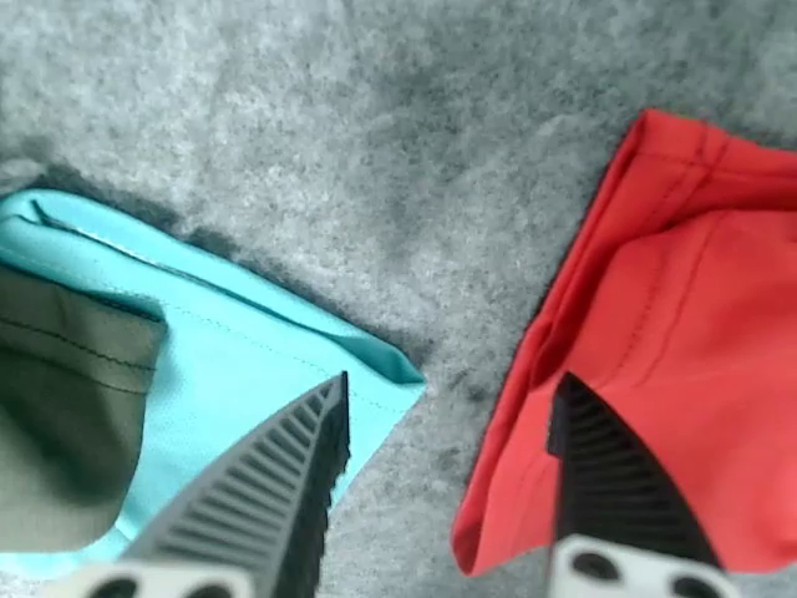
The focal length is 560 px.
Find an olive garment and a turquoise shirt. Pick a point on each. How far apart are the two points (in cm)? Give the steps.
Olive garment: pixel (62, 399), depth ~ 13.1 cm
Turquoise shirt: pixel (249, 360), depth ~ 15.0 cm
Difference in the image plane ~ 3.9 cm
Depth difference = 15.0 - 13.1 = 1.9 cm
Distance = sqrt(difference in the image plane**2 + depth difference**2) = sqrt(3.9**2 + 1.9**2) = 4.3 cm
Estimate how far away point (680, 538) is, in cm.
8.0
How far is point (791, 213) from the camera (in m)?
0.131
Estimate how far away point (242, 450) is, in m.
0.098
